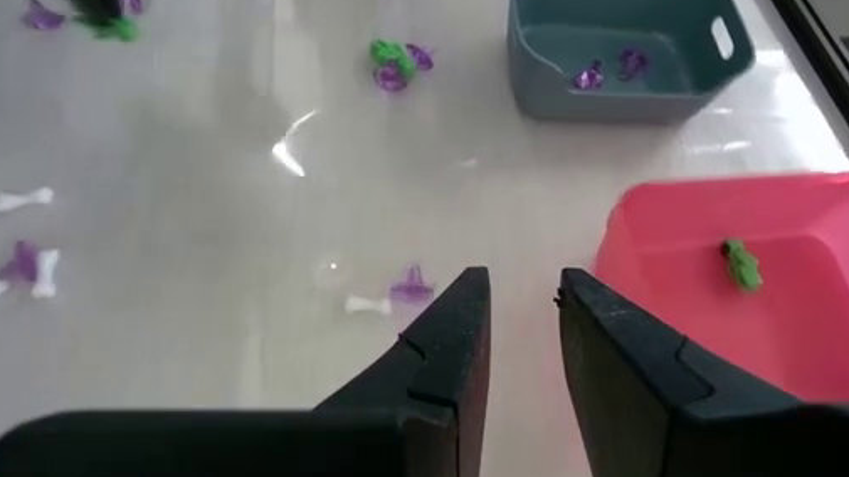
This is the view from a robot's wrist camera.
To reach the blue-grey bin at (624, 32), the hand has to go right.
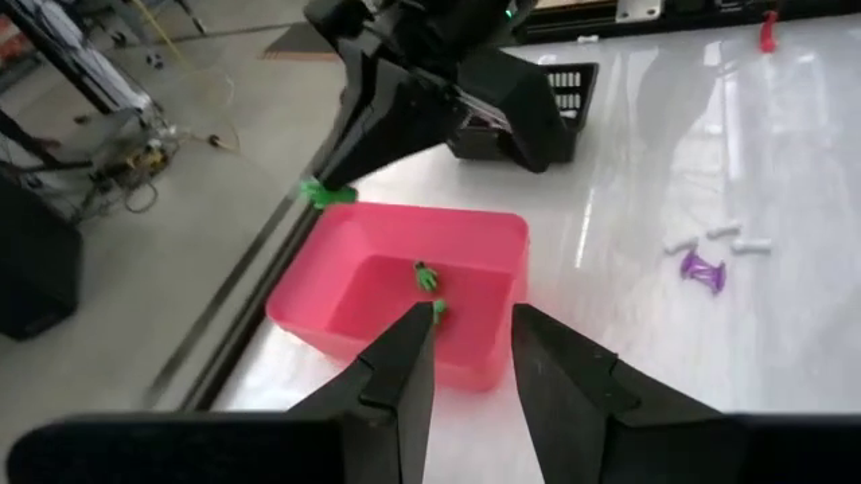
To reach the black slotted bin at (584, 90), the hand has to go right.
